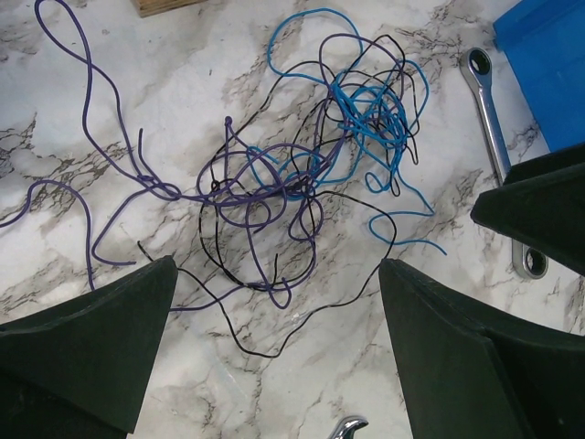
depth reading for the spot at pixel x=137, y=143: 23.7 cm
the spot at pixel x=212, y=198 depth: 25.0 cm
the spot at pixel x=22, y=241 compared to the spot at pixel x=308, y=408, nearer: the spot at pixel x=22, y=241
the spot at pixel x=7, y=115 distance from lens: 21.3 cm
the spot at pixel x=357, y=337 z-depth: 27.6 cm
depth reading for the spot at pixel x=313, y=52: 29.3 cm
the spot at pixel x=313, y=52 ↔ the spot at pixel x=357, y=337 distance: 23.2 cm
